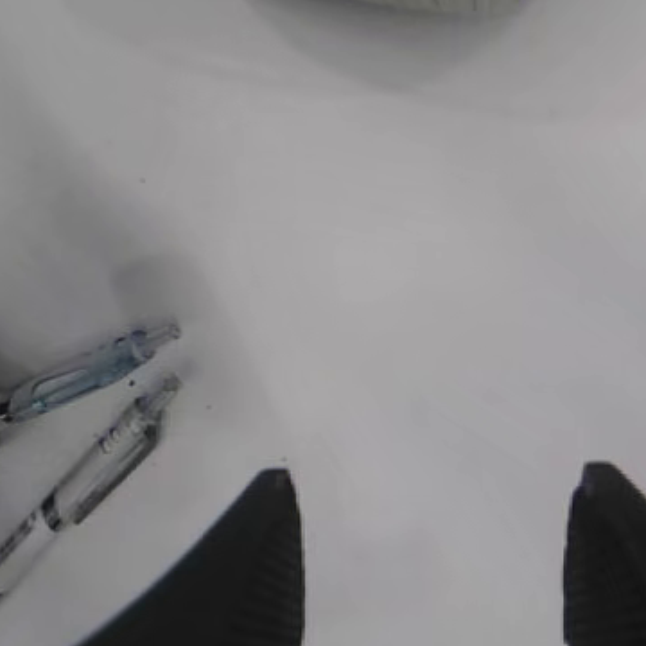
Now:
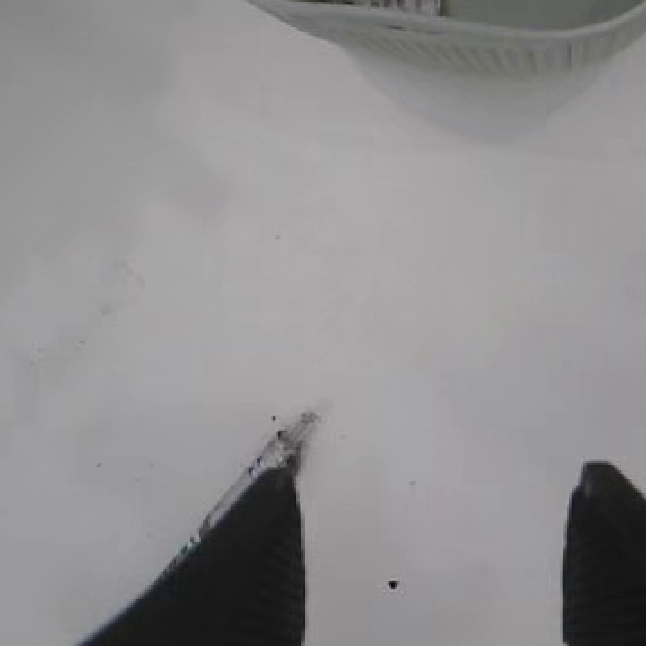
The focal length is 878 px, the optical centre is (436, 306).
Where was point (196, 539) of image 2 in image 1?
[37, 514]
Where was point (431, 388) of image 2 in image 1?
[313, 351]
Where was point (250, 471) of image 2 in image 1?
[107, 436]
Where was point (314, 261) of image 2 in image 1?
[187, 206]
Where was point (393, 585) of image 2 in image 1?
hidden
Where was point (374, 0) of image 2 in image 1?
out of view
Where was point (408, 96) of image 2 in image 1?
[298, 26]
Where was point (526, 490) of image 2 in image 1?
[410, 463]
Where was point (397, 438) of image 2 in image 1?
[273, 404]
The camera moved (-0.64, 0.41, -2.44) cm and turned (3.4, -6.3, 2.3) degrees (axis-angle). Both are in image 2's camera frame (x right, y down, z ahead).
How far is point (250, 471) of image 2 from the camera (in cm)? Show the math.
Match in image 1: (107, 436)
Lens distortion: small
With the camera's turn undone = (107, 436) rotated by (-3.4, 6.3, -2.3) degrees = (217, 495)
Parallax in x = 217 - 250 = -33 px
Pixels from centre = 217 - 436 = -219 px
Depth = (focal length * move right - pixels from centre * move ahead) / parallax = (878 * (-0.64) - (-219) * (-2.44)) / (-33) = (-561.92 - 534.36) / (-33) = -1096.28 / (-33) = 33.2 cm
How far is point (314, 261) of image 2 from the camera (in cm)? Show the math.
Match in image 1: (187, 206)
Lens distortion: small
With the camera's turn undone = (187, 206) rotated by (-3.4, 6.3, -2.3) degrees = (287, 268)
Parallax in x = 287 - 314 = -27 px
Pixels from centre = 287 - 436 = -149 px
Depth = (focal length * move right - pixels from centre * move ahead) / parallax = (878 * (-0.64) - (-149) * (-2.44)) / (-27) = (-561.92 - 363.56) / (-27) = -925.48 / (-27) = 34.3 cm
